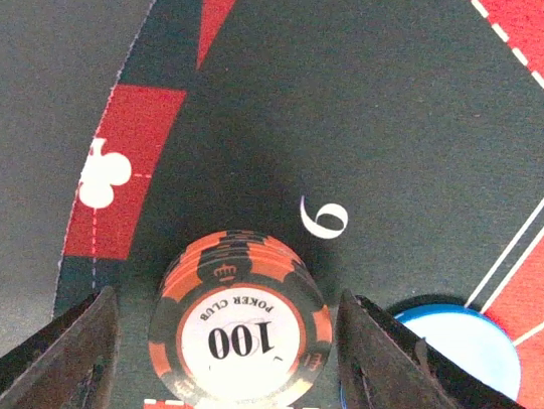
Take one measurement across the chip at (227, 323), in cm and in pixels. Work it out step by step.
Physical span ≈ 3.8 cm
Opposite edges: (151, 323), (330, 323)
Span in pixels = 330 − 151 = 179 px
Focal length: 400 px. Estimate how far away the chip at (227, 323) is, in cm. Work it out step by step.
Distance = focal length × physical span ÷ span in pixels = 400 × 3.8 ÷ 179 = 8.5 cm
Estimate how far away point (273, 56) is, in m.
0.088
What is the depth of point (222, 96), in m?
0.090
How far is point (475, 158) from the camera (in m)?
0.095
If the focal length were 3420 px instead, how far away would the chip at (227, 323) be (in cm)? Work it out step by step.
Distance = focal length × physical span ÷ span in pixels = 3420 × 3.8 ÷ 179 = 72.6 cm
